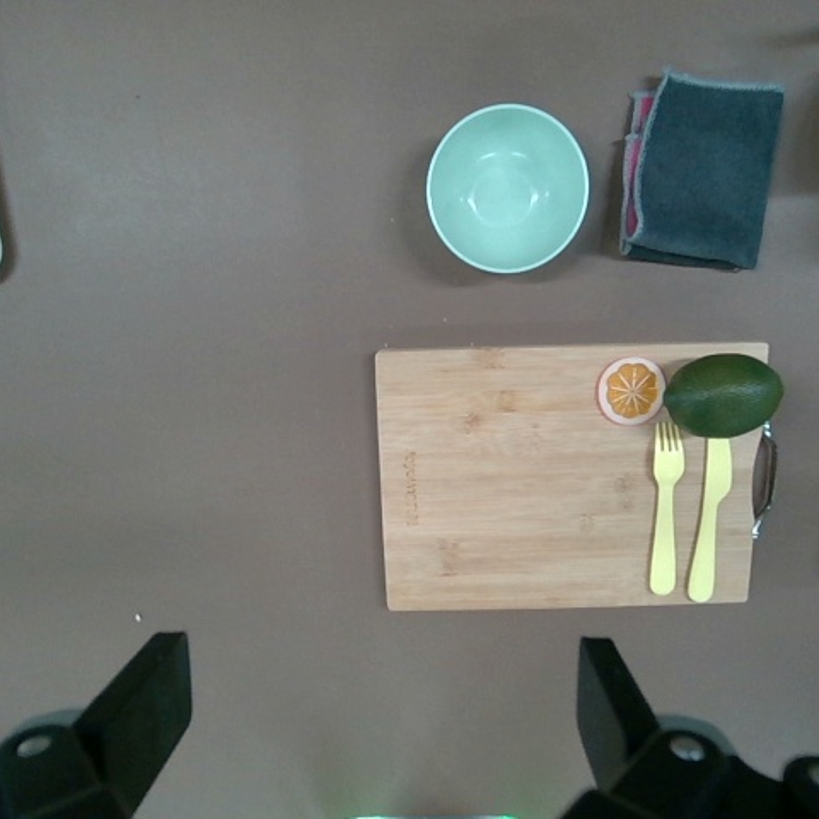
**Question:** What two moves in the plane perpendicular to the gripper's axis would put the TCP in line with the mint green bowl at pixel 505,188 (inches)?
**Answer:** Move 3 in to the right and 8 in up.

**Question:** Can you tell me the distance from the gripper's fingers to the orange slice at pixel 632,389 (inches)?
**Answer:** I estimate 17 in.

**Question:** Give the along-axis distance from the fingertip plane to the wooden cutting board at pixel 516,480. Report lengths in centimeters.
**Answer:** The wooden cutting board at pixel 516,480: 41 cm.

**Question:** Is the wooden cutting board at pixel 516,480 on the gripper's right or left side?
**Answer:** I'm going with right.

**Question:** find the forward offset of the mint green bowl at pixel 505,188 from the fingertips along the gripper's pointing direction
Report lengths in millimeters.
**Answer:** Looks like 385 mm.

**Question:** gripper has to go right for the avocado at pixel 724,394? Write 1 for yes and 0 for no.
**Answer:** 1

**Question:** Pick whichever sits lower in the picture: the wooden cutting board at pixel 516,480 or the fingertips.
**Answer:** The fingertips are lower in the picture.

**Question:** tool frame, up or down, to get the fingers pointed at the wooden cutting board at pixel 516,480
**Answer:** Go down.

